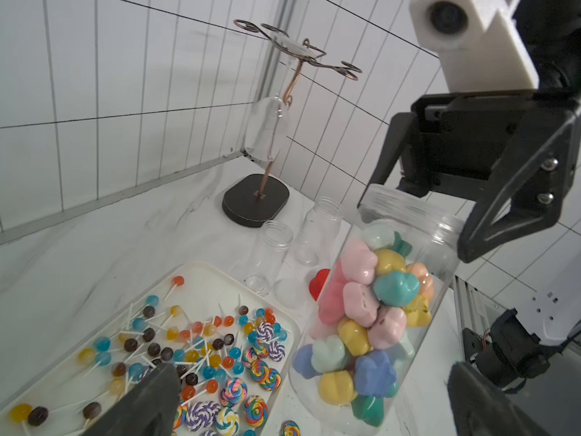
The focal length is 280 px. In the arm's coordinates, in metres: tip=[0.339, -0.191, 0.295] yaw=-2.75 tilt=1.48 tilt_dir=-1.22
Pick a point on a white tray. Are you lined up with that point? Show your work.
White tray: at (41, 389)
Going straight down, the gripper lands: below the image
Gap right in the image ≈ -0.179 m
Gap up in the image ≈ 0.093 m
Image right, in the arm's axes = (cos(yaw), sin(yaw)) = (cos(-2.75), sin(-2.75)) = (-0.924, -0.382)
Image up, in the arm's axes = (-sin(yaw), cos(yaw)) = (0.382, -0.924)
Move = gap right * image right + gap up * image up = -0.179 * (-0.924, -0.382) + 0.093 * (0.382, -0.924) = (0.201, -0.018) m
Target = tip + move = (0.339, -0.191) + (0.201, -0.018) = (0.540, -0.209) m
Length of the move = sqrt(0.201^2 + (-0.018)^2) = 0.202 m
Lined up (within 0.02 m)? 0.202 >= 0.02, so no
